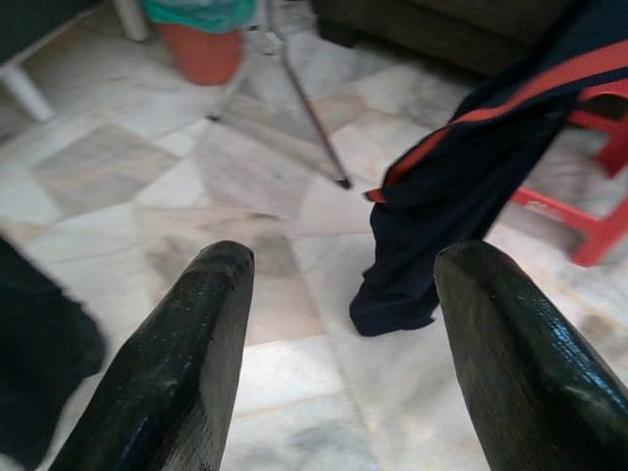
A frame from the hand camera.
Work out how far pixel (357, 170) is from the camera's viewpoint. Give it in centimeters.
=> Roughly 94.8 cm.
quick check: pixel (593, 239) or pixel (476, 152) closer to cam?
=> Pixel (476, 152).
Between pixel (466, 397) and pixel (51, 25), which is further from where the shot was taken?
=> Pixel (51, 25).
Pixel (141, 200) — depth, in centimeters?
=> Roughly 87.1 cm.
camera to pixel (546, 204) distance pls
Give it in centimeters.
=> Roughly 82.3 cm.
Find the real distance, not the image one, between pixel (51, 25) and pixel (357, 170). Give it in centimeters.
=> Roughly 71.1 cm.
